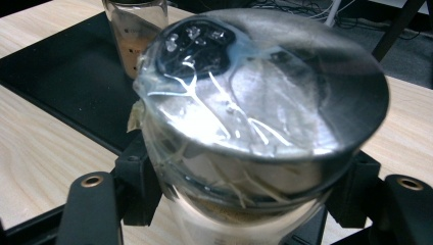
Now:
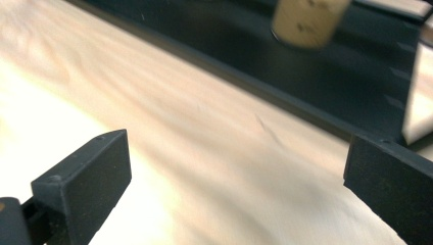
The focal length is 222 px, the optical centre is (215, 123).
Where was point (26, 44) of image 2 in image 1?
out of view
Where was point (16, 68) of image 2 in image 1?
out of view
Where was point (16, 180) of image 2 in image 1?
out of view
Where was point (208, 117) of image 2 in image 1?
hidden
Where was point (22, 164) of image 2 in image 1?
out of view
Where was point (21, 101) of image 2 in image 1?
out of view
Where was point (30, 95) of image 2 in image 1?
out of view
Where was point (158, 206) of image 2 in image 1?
out of view
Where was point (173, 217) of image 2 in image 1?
out of view
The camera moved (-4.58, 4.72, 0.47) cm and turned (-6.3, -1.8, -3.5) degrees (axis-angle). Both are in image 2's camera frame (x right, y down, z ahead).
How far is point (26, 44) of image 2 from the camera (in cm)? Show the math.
In image 1: out of view, so can't triangulate
Depth by eye ≈ 23.7 cm
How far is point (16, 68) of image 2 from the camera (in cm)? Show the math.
In image 1: out of view, so can't triangulate
Depth by eye ≈ 21.6 cm
